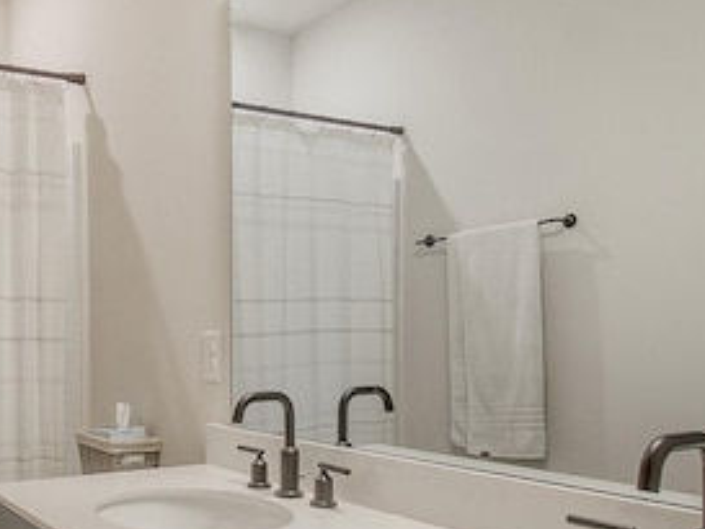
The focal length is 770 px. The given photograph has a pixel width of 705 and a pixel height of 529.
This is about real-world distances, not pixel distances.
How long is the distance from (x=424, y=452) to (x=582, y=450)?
294 mm

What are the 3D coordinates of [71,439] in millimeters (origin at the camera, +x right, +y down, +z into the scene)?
(-910, 570, 2348)

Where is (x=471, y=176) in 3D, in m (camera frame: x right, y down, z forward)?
(0.18, -0.14, 1.38)

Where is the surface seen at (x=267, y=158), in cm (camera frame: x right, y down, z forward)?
(-20, -24, 178)

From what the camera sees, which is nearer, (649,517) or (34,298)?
(649,517)

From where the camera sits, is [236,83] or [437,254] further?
[236,83]

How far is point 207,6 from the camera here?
1.93 metres

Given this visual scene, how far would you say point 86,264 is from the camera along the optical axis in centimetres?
247

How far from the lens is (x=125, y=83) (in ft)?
7.36

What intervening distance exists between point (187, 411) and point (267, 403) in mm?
302

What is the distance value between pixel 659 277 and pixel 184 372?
3.91 feet

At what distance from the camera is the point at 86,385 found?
242cm

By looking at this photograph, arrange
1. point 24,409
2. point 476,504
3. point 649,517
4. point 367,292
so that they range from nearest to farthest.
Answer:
point 649,517 < point 476,504 < point 367,292 < point 24,409

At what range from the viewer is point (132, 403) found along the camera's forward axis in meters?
2.16

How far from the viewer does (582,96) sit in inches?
48.9

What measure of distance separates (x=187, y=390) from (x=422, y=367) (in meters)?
0.75

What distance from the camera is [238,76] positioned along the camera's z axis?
182 centimetres

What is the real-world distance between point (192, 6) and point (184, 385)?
968mm

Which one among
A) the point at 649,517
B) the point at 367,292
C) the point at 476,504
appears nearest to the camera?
the point at 649,517

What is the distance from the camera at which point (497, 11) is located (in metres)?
1.37

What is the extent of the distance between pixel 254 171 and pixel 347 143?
0.89 ft

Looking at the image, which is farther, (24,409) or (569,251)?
(24,409)

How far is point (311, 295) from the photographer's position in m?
1.69
